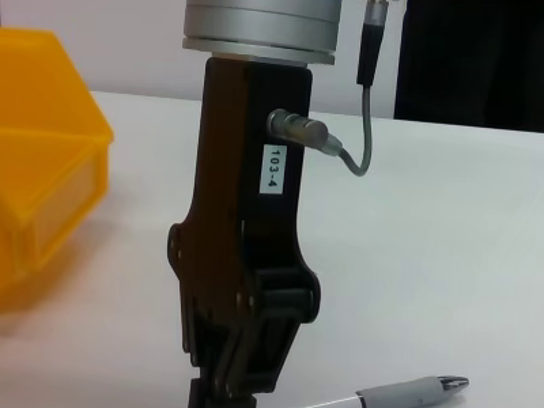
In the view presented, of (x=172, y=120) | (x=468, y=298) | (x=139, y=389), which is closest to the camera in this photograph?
(x=139, y=389)

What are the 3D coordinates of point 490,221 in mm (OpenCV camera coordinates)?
(151, 12, 570)

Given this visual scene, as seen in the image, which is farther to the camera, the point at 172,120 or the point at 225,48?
the point at 172,120

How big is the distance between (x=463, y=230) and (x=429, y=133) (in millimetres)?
214

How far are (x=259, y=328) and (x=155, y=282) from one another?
0.198 meters

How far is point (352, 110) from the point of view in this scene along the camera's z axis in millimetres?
826

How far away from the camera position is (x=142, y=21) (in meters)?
0.820

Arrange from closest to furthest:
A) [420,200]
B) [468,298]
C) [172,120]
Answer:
[468,298]
[420,200]
[172,120]

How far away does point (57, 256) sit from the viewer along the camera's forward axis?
490mm

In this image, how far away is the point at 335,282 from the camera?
474 mm

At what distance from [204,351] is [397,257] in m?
0.231

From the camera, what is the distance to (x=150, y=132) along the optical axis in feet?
2.342

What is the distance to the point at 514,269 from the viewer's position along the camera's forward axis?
501mm

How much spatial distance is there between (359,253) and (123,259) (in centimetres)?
14.3

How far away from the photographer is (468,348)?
415mm

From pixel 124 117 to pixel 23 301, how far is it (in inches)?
13.26

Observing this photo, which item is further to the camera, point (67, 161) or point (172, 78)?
point (172, 78)

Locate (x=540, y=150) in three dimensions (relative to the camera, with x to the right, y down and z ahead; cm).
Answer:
(23.7, -4.7, 72.3)

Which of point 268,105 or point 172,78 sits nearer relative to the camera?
point 268,105

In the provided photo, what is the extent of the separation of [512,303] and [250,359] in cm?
22.4

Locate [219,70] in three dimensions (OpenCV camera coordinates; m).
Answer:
(-0.018, -0.045, 0.277)

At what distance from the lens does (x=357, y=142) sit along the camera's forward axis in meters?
0.718

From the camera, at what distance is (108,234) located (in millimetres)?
521
